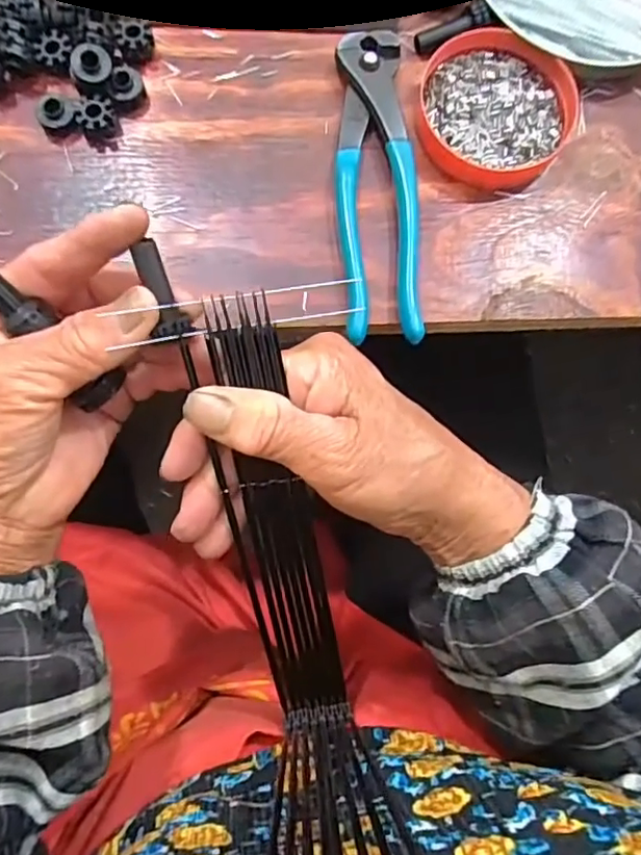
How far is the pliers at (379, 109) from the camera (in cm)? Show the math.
Edge pixels: (387, 29), (405, 338)
Actual span across the view ≈ 15.6 cm
Span in the image = √((405 - 387)² + (338 - 29)²) = 310 px
Focal length ≈ 600 px
Distance from the camera = focal length · actual span / span in the image = 600 · 15.6 / 310 = 30.2 cm
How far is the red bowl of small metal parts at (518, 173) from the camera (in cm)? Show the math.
Edge pixels: (498, 26), (498, 191)
Actual span across the view ≈ 8.6 cm
Span in the image = 191 - 26 = 165 px
Distance from the camera = focal length · actual span / span in the image = 600 · 8.6 / 165 = 31.3 cm
